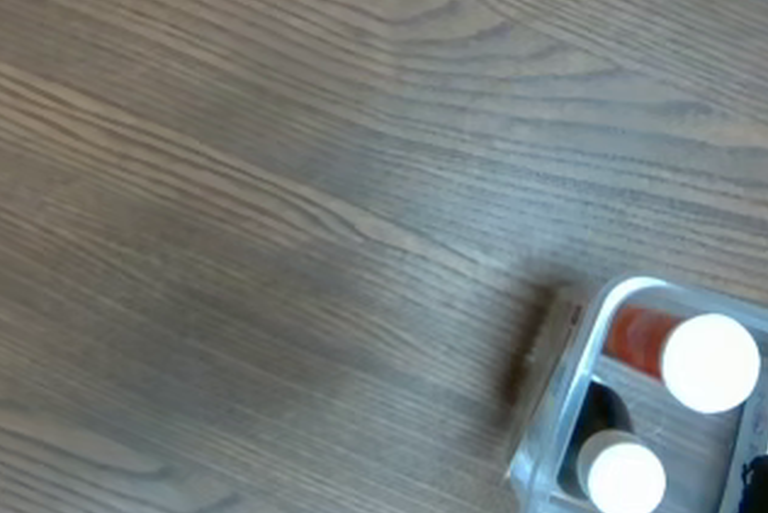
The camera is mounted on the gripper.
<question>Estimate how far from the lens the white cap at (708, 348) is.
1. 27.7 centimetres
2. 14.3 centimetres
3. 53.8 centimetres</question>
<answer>1</answer>
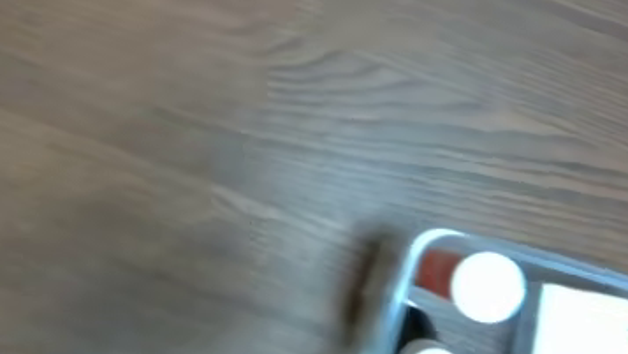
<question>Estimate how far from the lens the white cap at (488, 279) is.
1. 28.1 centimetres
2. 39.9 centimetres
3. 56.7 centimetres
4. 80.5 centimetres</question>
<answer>1</answer>
